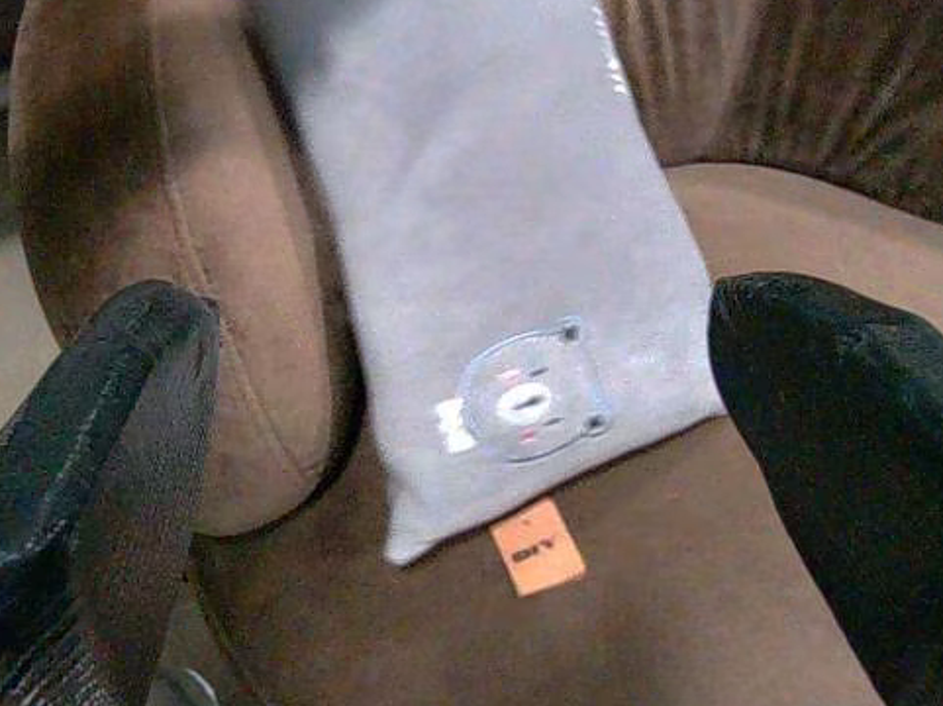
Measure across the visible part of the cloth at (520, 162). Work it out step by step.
Physical span ≈ 21.0 cm
Endpoints: (334, 217), (639, 128)
Span in the image = √((639 - 334)² + (217 - 128)²) = 318 px
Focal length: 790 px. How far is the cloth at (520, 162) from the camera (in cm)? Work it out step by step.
Distance = focal length × physical span / span in the image = 790 × 21.0 / 318 = 52.2 cm
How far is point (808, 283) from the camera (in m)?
0.089
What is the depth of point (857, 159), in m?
0.651
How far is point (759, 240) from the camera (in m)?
0.594
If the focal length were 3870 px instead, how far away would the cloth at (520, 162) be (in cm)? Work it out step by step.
Distance = focal length × physical span / span in the image = 3870 × 21.0 / 318 = 255.6 cm
